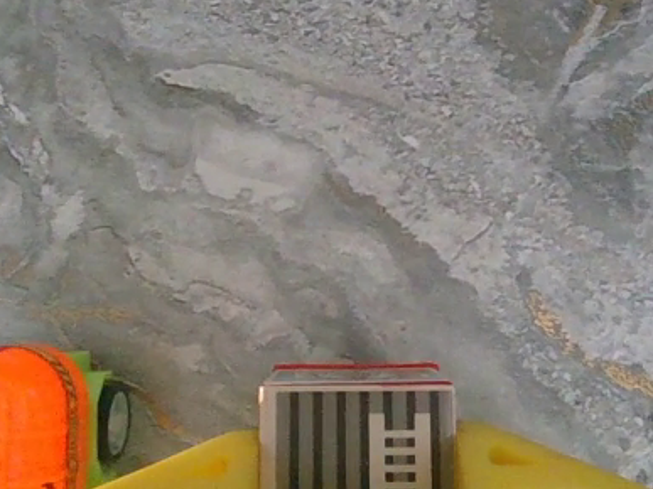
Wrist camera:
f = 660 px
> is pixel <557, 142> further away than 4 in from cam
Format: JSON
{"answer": true}
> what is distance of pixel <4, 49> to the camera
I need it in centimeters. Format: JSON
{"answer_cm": 13.4}
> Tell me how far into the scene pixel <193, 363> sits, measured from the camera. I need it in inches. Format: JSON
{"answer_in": 4.9}
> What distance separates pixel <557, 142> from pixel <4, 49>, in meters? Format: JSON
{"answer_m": 0.113}
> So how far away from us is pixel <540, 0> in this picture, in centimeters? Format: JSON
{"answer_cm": 13.0}
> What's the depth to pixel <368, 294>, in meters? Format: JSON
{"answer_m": 0.125}
